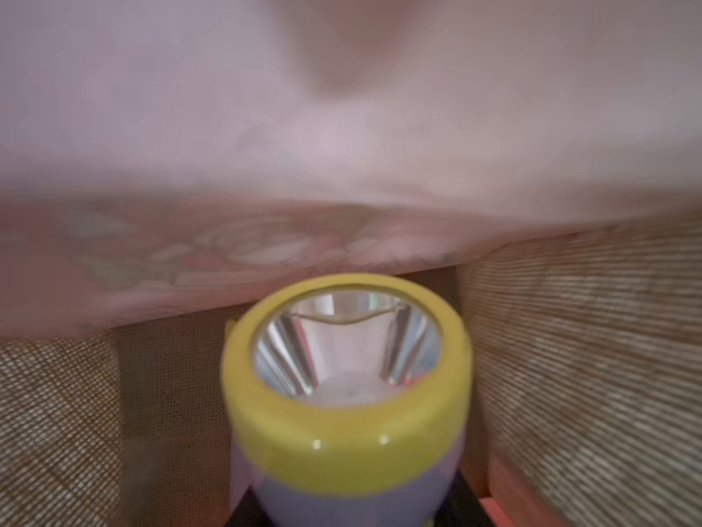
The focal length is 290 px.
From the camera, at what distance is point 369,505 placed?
0.189 ft

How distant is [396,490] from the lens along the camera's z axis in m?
0.057

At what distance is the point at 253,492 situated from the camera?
0.219 ft

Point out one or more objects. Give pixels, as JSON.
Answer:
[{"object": "lilac plastic flashlight", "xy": [346, 402]}]

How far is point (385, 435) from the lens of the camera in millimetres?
57

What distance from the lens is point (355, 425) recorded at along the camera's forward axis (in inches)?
2.26
